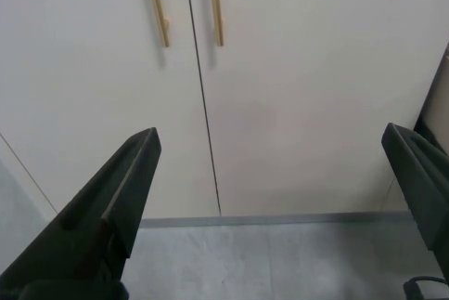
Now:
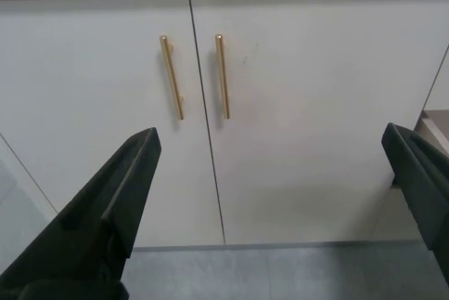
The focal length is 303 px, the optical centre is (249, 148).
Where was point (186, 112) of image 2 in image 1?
[173, 39]
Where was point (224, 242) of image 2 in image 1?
[219, 215]
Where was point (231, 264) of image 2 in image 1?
[228, 240]
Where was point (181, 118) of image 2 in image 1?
[166, 46]
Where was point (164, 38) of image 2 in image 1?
out of view
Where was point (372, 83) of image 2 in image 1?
[390, 5]
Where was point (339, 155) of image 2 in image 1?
[350, 103]
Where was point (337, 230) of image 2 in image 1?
[345, 200]
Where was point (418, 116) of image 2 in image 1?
[442, 53]
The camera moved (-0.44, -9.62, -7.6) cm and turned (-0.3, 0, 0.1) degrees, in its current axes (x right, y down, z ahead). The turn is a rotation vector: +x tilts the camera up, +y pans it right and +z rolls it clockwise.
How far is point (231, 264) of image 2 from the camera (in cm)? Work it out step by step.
Same point in image 1: (228, 240)
Lens distortion: small
Corrected for the turn = (228, 240) rotated by (0.3, 0, -0.1) degrees = (228, 238)
Disparity in y = 238 - 264 = -26 px
Pixels from centre = 238 - 148 = 90 px
Depth = (focal length * move down - pixels from centre * move ahead) / disparity = (303 * (-9.62) - 90 * (-7.6)) / (-26) = (-2914.86 - (-684)) / (-26) = -2230.86 / (-26) = 85.8 cm
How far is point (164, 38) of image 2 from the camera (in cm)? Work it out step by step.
Same point in image 1: out of view, so can't triangulate
Depth by eye: about 41.3 cm
